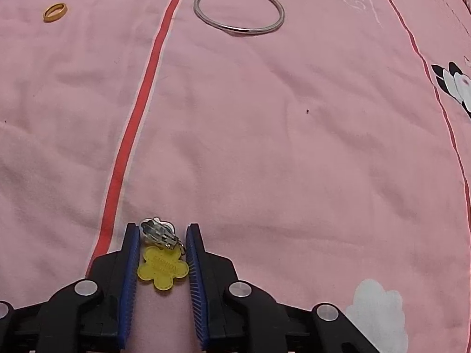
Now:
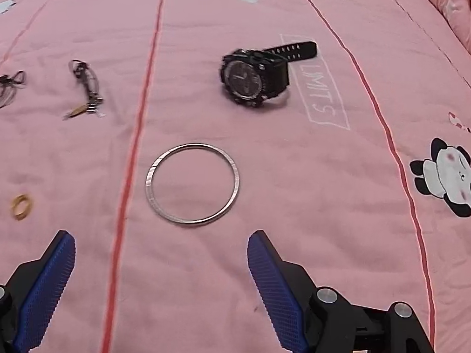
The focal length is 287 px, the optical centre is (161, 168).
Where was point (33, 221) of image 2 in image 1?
[67, 21]
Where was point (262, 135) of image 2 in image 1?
out of view
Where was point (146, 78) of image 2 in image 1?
out of view
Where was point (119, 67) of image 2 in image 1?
out of view
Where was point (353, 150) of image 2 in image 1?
[382, 33]
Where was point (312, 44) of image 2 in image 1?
out of view
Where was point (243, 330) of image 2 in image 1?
[298, 128]
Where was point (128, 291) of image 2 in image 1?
[170, 72]
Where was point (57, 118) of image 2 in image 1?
out of view
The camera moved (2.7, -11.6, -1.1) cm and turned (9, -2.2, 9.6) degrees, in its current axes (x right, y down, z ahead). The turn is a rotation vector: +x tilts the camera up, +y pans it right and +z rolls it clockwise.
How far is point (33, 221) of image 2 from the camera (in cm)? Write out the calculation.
Same point in image 1: (67, 21)
Lens distortion: too large to triangulate
Depth ≈ 22.5 cm
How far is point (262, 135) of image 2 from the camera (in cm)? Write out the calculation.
Same point in image 1: out of view, so can't triangulate
Depth ≈ 23.6 cm
